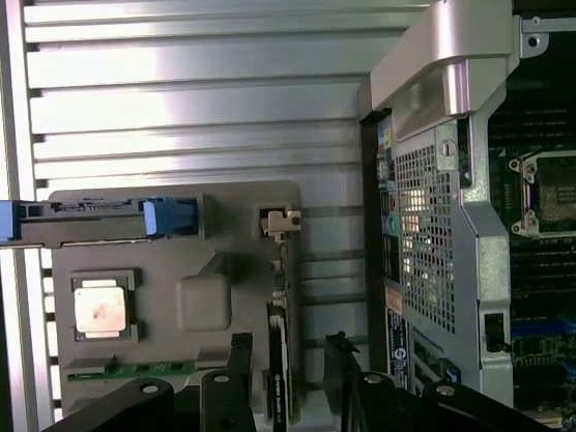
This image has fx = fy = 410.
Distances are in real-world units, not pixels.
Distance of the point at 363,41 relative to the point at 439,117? 6.6 in
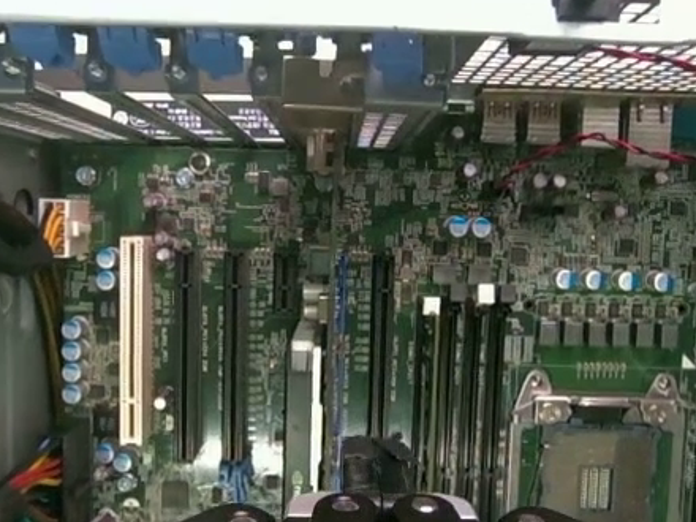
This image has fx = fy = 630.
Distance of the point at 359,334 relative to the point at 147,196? 4.1 in
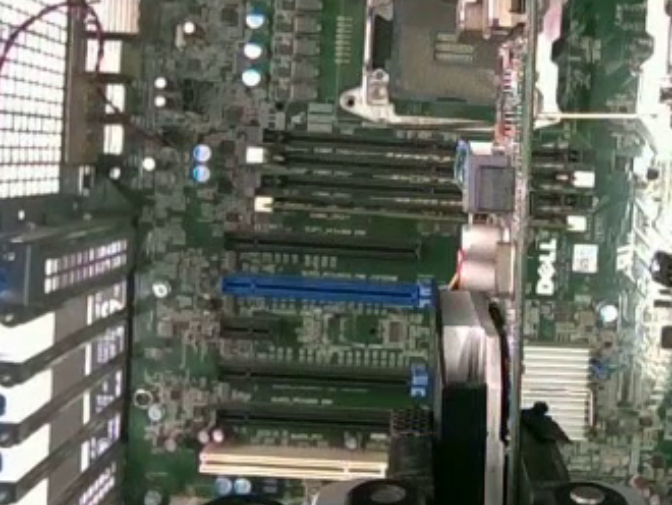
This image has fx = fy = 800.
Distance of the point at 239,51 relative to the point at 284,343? 5.4 in
